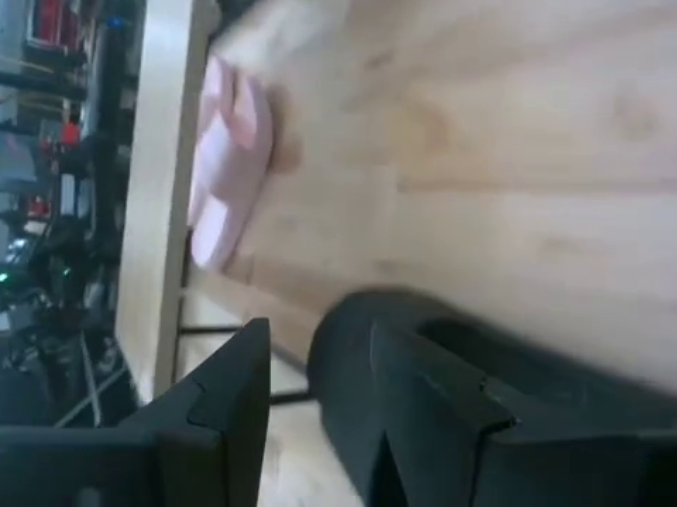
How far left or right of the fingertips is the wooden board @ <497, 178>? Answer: right: 4.4 inches
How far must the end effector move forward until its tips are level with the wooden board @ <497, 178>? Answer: 6.0 inches
